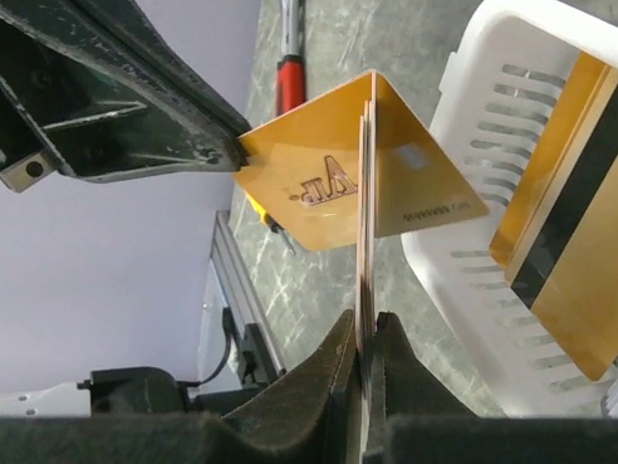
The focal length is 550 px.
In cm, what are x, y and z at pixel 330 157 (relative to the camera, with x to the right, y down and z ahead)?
(0.7, -2.2, 16.6)

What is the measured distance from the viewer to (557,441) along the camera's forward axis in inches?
1.17

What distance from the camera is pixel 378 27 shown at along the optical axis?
0.327 m

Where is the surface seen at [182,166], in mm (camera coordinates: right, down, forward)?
(-42, -22, 195)

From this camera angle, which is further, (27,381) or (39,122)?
(27,381)

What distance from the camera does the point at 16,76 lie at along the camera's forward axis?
20.3cm

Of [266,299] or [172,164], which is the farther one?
[266,299]

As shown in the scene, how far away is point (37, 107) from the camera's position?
20.7cm

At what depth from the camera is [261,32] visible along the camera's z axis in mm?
552

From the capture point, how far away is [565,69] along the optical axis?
185 millimetres

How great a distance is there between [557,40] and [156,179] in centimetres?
55.1

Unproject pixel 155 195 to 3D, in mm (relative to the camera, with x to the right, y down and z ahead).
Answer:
(-176, -42, 672)

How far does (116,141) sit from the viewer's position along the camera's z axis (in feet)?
0.703

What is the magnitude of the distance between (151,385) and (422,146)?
0.368 m

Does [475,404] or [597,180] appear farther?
[475,404]

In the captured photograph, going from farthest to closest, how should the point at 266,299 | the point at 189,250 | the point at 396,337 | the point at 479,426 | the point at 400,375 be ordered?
the point at 189,250 → the point at 266,299 → the point at 396,337 → the point at 400,375 → the point at 479,426

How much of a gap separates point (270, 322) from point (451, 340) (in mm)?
283

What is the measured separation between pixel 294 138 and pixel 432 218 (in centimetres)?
4.8

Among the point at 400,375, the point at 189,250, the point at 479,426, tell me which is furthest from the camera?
the point at 189,250

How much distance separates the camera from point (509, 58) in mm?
180

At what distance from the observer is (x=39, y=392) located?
429 mm

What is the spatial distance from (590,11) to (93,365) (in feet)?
2.467

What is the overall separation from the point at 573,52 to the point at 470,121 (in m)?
0.042
